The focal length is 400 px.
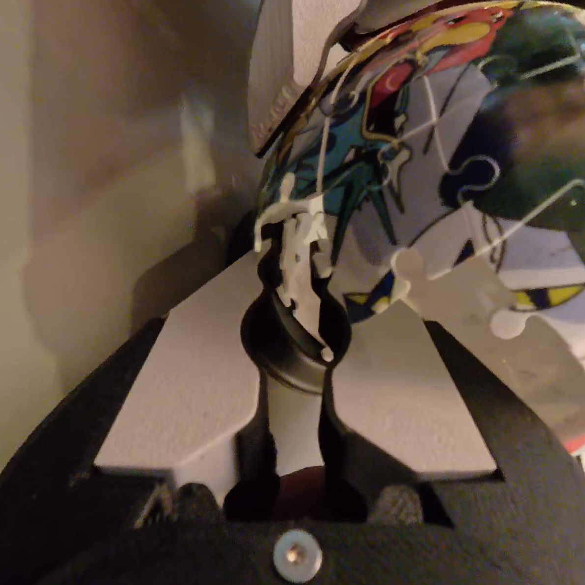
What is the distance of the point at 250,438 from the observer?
72mm

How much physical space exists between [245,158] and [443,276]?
5.11 inches

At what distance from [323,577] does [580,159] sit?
7.2 centimetres

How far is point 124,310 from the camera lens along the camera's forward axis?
0.129 m

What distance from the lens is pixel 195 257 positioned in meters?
0.149

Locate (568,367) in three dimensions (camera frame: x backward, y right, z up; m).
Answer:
(-0.070, 0.049, -0.013)

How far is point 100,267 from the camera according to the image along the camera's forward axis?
12.8cm

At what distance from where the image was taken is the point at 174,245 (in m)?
0.145

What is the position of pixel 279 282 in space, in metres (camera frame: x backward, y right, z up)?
(-0.127, -0.004, 0.003)

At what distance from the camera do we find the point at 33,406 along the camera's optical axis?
4.29 inches

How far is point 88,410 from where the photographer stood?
7.3 cm

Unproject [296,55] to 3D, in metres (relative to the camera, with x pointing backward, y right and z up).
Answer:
(-0.095, 0.001, 0.058)

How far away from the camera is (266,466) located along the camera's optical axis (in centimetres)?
14.6

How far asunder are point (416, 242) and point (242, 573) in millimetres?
56

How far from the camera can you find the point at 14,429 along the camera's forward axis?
10.5 centimetres
